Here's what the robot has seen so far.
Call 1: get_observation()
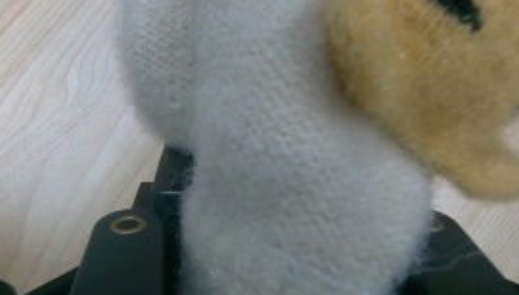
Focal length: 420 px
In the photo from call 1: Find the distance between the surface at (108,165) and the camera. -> roughly 214 millimeters
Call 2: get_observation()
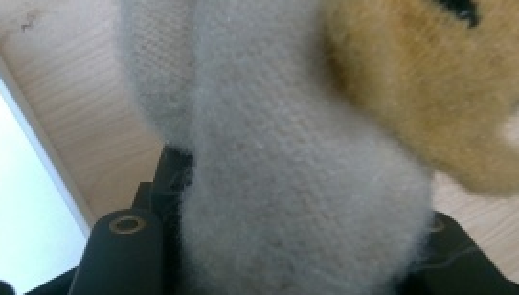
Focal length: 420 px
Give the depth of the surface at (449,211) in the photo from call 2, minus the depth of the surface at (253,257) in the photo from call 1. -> 206 millimeters
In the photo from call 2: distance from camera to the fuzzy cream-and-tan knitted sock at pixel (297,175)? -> roughly 63 millimeters
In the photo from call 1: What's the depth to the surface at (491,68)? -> roughly 65 millimeters
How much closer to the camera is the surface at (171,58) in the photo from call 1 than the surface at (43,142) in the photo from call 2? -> 138 millimeters
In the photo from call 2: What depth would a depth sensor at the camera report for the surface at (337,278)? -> roughly 65 millimeters
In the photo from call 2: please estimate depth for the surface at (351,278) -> roughly 65 millimeters
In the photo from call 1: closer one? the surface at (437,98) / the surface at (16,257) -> the surface at (437,98)
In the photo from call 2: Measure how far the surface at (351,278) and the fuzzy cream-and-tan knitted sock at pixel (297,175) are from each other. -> roughly 19 millimeters
